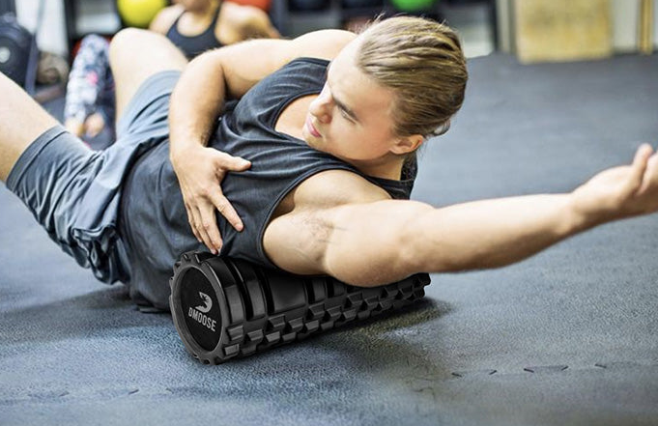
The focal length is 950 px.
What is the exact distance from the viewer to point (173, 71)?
2339 millimetres

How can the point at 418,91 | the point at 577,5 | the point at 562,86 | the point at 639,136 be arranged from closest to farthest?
the point at 418,91, the point at 639,136, the point at 562,86, the point at 577,5

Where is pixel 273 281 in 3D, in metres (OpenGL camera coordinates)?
(-0.10, -0.12, -1.73)

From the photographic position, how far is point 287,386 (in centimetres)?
162

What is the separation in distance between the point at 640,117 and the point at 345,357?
10.2ft

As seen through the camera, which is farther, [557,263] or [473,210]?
[557,263]

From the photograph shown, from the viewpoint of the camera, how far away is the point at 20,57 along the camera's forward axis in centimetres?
634

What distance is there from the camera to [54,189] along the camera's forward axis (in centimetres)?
205

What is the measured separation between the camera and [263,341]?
176 centimetres

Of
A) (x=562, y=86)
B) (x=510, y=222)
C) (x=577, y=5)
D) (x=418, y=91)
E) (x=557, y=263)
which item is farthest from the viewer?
(x=577, y=5)

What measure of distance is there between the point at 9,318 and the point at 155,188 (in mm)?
458

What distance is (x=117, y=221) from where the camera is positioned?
2.03 m

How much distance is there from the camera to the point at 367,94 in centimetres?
150

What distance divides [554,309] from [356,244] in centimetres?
68

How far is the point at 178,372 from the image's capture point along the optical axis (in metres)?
1.72

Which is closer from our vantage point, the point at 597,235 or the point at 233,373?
the point at 233,373

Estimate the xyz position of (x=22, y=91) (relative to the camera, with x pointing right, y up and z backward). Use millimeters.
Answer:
(-708, 281, -2181)

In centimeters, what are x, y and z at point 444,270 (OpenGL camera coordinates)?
(16, -8, -136)

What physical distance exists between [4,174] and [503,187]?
1693 mm

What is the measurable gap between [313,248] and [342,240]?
0.29 feet

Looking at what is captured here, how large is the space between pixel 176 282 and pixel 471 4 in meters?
6.76

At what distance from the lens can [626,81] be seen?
19.3 feet

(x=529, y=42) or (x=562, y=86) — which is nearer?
(x=562, y=86)
